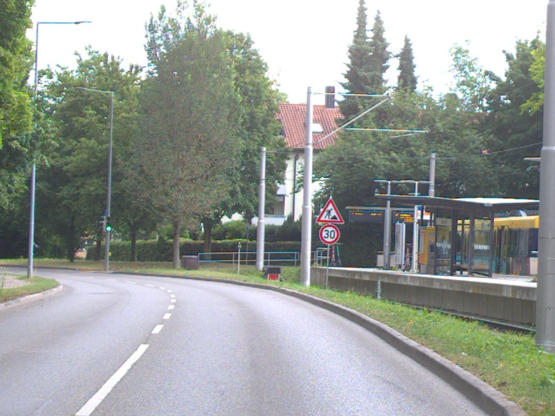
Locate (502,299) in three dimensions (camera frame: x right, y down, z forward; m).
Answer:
(6.81, 2.73, 55.93)

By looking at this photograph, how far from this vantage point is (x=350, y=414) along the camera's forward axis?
15683 millimetres

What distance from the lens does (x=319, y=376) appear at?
65.4 feet

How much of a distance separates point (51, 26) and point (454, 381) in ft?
90.7

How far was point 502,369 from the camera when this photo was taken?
18.6 meters

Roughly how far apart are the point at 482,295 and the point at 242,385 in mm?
41300

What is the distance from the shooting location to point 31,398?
17059 mm

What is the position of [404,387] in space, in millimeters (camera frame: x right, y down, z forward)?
(1286, 1801, 18761)

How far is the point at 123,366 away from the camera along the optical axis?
2143cm

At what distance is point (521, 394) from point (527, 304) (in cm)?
3720

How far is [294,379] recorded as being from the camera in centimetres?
1963

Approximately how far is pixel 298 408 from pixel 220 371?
4482 mm

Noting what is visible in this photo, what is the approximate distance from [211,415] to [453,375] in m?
4.51

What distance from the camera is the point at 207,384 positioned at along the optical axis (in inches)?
743

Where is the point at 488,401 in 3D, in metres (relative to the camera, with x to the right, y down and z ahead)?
(1.86, 1.70, 16.31)

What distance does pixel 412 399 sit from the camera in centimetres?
1735

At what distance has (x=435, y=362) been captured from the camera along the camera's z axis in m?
21.5

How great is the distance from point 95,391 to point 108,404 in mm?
1313
